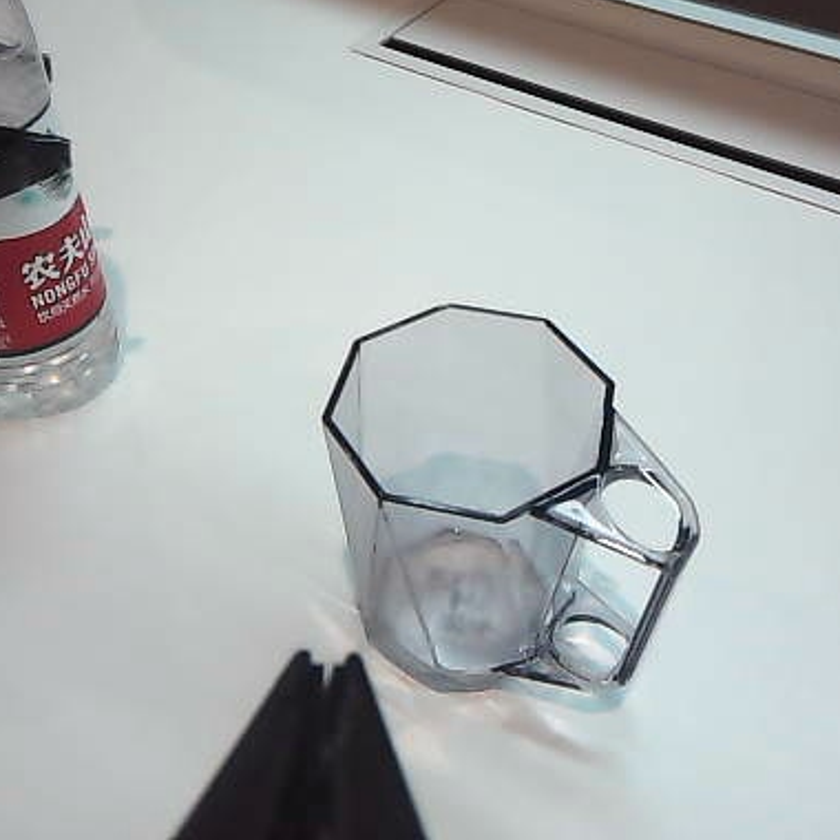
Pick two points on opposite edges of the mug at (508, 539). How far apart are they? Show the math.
Physical size ~ 11.4 cm
Endpoints: (502, 679), (519, 315)
Size in the image = sqrt((519 - 502)**2 + (679 - 315)**2) = 364 px
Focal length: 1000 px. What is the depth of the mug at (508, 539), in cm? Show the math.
Distance from the camera = focal length * physical size / size in the image = 1000 * 11.4 / 364 = 31.3 cm
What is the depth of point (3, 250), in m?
0.343
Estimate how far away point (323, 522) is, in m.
0.365
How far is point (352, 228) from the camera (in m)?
0.495
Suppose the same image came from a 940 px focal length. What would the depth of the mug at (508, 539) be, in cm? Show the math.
Distance from the camera = focal length * physical size / size in the image = 940 * 11.4 / 364 = 29.4 cm
